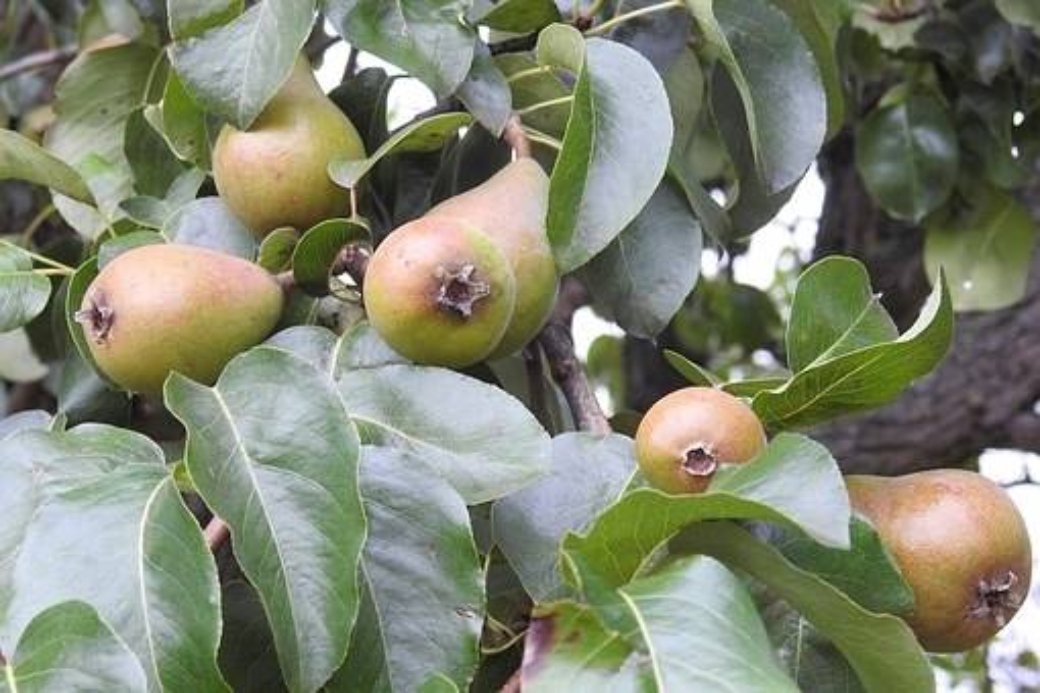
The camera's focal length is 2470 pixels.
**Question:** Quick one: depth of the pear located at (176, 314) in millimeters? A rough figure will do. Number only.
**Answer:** 816

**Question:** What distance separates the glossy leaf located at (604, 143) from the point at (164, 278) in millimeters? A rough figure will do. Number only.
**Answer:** 158

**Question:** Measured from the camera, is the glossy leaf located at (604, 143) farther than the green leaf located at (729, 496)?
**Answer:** yes

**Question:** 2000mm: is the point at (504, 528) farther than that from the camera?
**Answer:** no

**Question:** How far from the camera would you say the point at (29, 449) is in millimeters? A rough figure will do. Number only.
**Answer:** 794

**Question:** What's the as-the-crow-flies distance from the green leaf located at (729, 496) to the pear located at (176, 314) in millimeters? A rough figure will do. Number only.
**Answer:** 206

